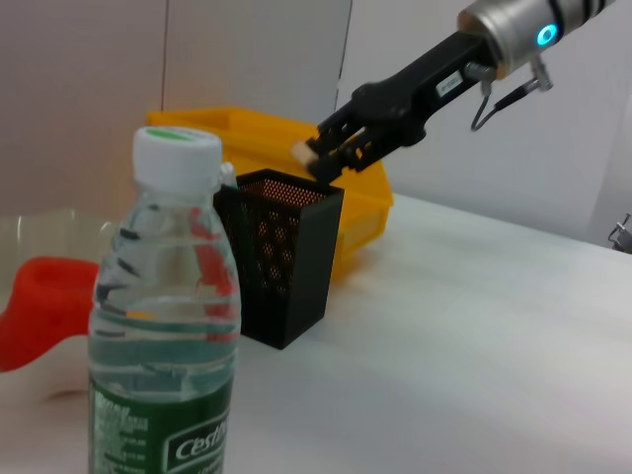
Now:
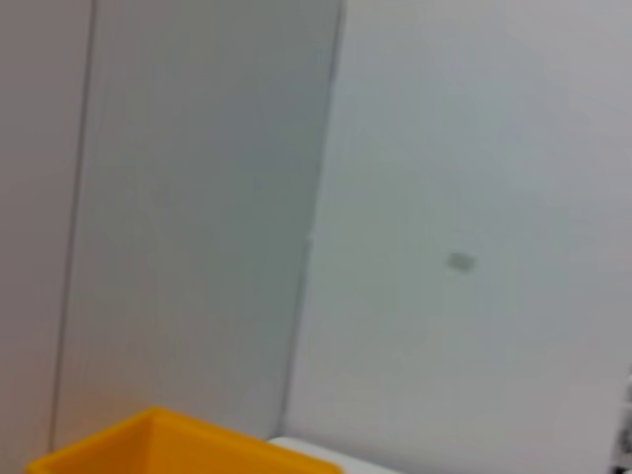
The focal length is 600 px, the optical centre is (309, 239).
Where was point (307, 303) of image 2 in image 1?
[345, 66]
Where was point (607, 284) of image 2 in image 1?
[606, 40]
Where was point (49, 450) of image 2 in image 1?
[157, 112]
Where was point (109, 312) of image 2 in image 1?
[195, 14]
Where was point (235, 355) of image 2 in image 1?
[285, 92]
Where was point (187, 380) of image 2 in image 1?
[249, 99]
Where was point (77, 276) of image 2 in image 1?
out of view
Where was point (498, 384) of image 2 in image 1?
[502, 132]
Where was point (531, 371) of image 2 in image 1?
[532, 120]
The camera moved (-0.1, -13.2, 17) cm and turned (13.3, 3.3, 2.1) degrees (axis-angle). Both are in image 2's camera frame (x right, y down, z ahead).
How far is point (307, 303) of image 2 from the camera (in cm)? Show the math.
Match in image 1: (345, 66)
Lens distortion: small
With the camera's turn undone = (345, 66) rotated by (-13.3, -3.3, -2.1) degrees = (306, 209)
Parallax in y = 209 - 303 = -94 px
Pixels from centre = 209 - 239 = -30 px
Depth = (focal length · move down - pixels from centre · move ahead) / parallax = (600 · (-13.2) - (-30) · 17) / (-94) = (-7920 - (-510)) / (-94) = -7410 / (-94) = 78.8 cm
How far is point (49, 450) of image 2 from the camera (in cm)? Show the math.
Match in image 1: (157, 112)
Lens distortion: small
With the camera's turn undone = (157, 112) rotated by (-13.3, -3.3, -2.1) degrees = (121, 258)
Parallax in y = 258 - 450 = -192 px
Pixels from centre = 258 - 239 = 19 px
Depth = (focal length · move down - pixels from centre · move ahead) / parallax = (600 · (-13.2) - 19 · 17) / (-192) = (-7920 - 323) / (-192) = -8243 / (-192) = 42.9 cm
